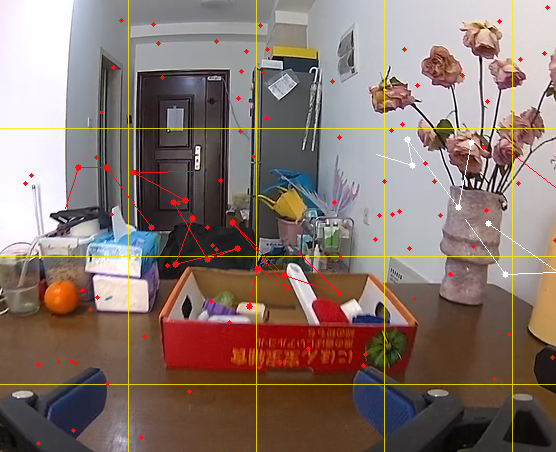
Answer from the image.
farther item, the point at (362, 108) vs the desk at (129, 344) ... The point at (362, 108).
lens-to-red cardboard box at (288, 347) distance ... 46 centimetres.
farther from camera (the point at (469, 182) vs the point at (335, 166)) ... The point at (335, 166).
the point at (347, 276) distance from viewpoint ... 69 centimetres.
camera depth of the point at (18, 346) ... 46 centimetres.
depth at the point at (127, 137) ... 431 centimetres.
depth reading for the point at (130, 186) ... 453 centimetres.
